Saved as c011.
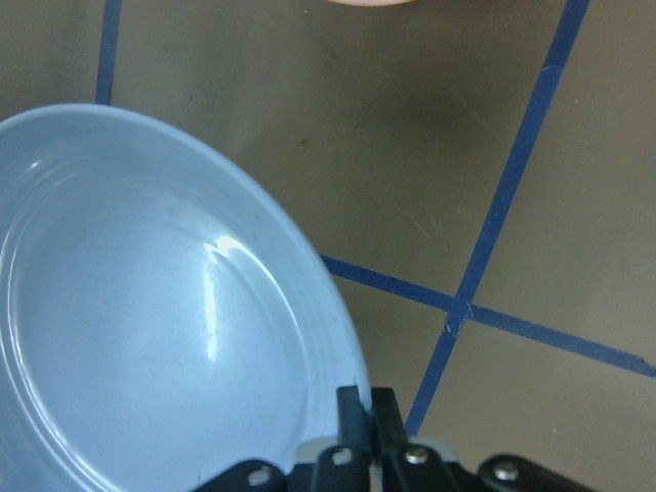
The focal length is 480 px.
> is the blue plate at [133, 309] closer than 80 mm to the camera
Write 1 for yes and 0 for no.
0
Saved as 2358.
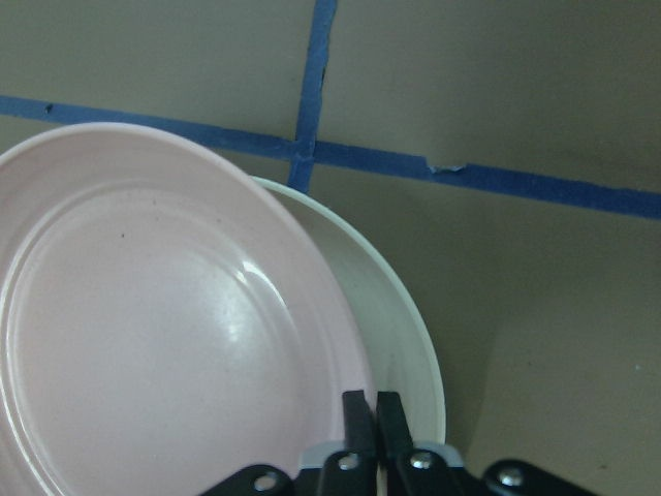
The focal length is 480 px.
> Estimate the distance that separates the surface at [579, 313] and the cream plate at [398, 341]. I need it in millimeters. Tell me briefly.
About 74 mm.
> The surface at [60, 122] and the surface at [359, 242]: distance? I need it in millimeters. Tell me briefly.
It comes to 167 mm.
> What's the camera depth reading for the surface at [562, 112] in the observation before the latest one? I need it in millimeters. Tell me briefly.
Depth: 239 mm.
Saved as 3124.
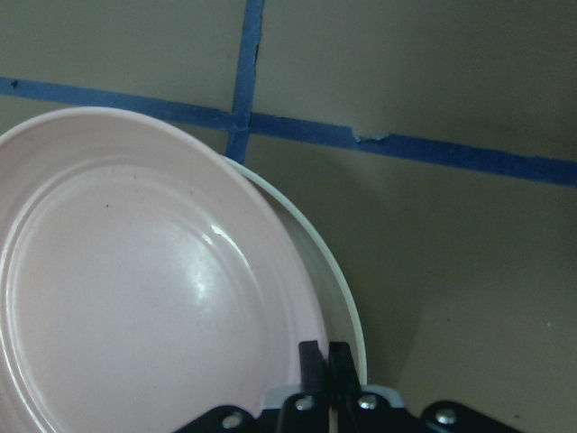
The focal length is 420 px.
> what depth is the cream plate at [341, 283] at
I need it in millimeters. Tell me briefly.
Close to 193 mm.
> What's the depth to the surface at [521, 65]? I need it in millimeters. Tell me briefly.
The surface at [521, 65] sits about 166 mm away.
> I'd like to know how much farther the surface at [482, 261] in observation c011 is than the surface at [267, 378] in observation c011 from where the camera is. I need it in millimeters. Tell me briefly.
Estimated 87 mm.
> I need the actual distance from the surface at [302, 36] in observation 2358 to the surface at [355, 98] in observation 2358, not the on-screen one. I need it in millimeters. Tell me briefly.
~36 mm
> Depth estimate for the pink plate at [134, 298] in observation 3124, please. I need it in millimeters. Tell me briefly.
Its depth is about 211 mm.
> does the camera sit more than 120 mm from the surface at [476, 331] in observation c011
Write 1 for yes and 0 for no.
1
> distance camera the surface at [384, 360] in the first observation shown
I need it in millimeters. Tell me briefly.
Looks like 293 mm.
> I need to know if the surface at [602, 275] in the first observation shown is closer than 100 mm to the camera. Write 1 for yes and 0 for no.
0
